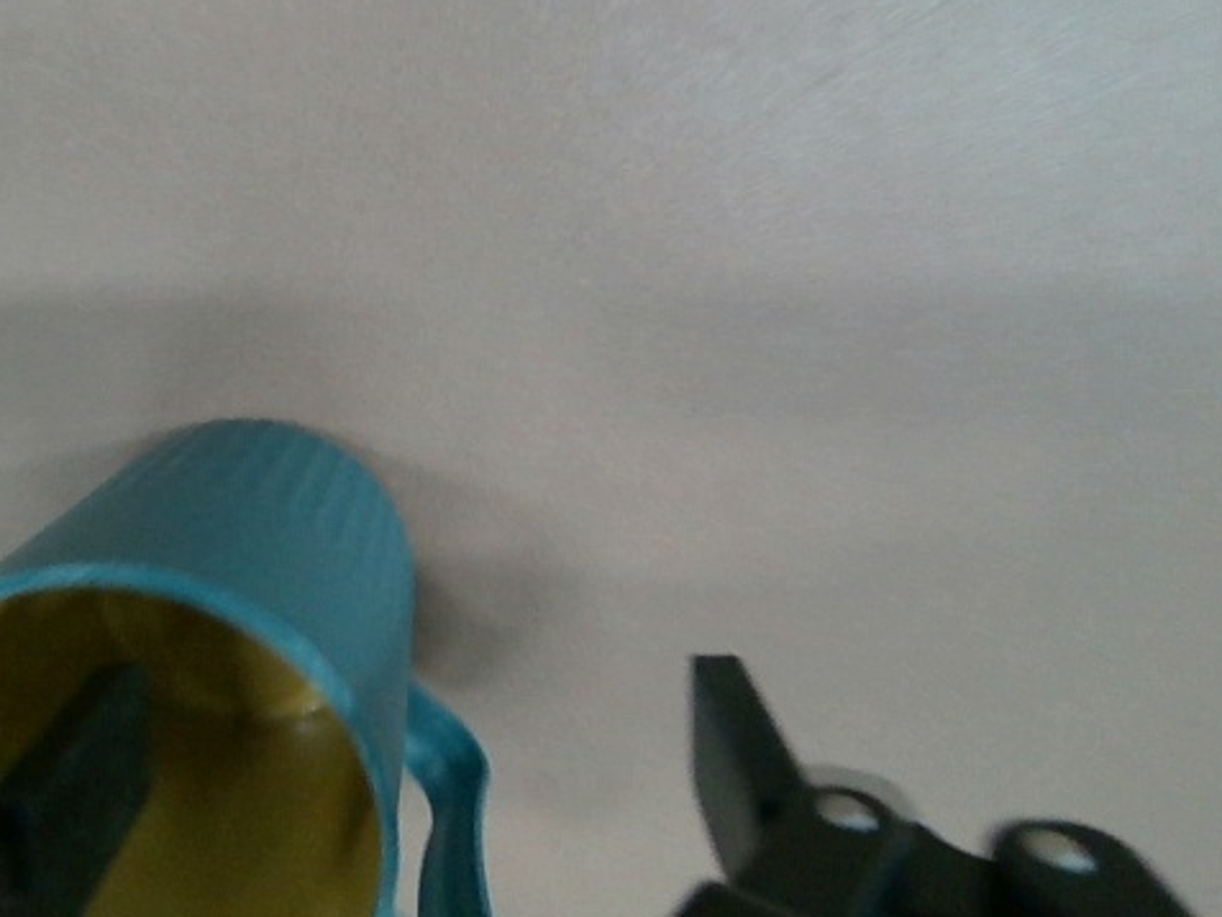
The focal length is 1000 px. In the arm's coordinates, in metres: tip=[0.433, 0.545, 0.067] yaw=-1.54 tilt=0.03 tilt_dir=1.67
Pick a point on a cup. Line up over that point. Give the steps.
Cup: at (236, 567)
Spot straight below the gripper: (420, 682)
Error right in the picture ≈ -0.025 m
Error up in the picture ≈ 0.025 m
Picture right, in the arm's axes = (cos(yaw), sin(yaw)) = (cos(-1.54), sin(-1.54)) = (0.031, -1.000)
Picture up, in the arm's axes = (-sin(yaw), cos(yaw)) = (1.000, 0.031)
Move = error right × picture right + error up × picture up = -0.025 × (0.031, -1.000) + 0.025 × (1.000, 0.031) = (0.024, 0.026) m
New position = tip + move = (0.433, 0.545) + (0.024, 0.026) = (0.457, 0.571) m
Distance to move = √(0.024² + 0.026²) = 0.035 m
Already lined up (within 0.02 m)? 0.035 ≥ 0.02, so no
